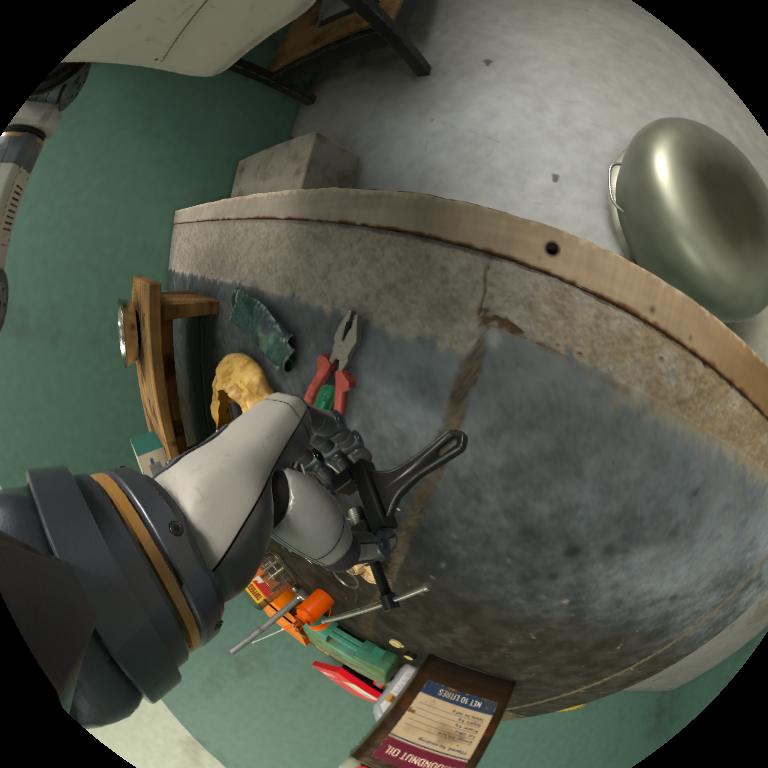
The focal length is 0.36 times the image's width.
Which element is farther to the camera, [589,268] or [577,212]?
[577,212]

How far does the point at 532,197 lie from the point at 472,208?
443mm

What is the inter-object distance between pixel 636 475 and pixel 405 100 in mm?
1018

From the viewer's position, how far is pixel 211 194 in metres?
0.65

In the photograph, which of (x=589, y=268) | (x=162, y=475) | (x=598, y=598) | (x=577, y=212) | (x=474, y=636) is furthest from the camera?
(x=577, y=212)

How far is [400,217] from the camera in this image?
24.7cm

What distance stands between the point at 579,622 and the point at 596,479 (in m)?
0.27

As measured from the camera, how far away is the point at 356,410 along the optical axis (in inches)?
13.25

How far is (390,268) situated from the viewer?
27.0 cm

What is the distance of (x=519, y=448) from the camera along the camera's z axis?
0.24 metres

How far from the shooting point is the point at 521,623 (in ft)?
0.90

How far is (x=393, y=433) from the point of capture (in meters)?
0.32

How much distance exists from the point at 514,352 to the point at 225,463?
23.0cm

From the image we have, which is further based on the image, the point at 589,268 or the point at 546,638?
the point at 546,638

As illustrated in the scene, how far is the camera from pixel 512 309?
0.22 m

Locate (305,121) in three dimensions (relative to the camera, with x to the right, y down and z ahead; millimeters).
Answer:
(-310, -1035, 701)

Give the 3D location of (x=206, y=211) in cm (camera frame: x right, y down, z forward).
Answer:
(-41.2, -40.1, 45.7)

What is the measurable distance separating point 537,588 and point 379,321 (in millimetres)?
398

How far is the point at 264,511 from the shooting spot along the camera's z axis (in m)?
0.07

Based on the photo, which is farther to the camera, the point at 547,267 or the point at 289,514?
the point at 547,267

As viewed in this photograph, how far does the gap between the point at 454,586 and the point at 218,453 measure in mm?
405

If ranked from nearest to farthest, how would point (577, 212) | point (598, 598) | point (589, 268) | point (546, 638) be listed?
1. point (589, 268)
2. point (598, 598)
3. point (546, 638)
4. point (577, 212)

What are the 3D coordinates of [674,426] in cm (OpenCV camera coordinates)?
(26.5, 3.9, 14.8)
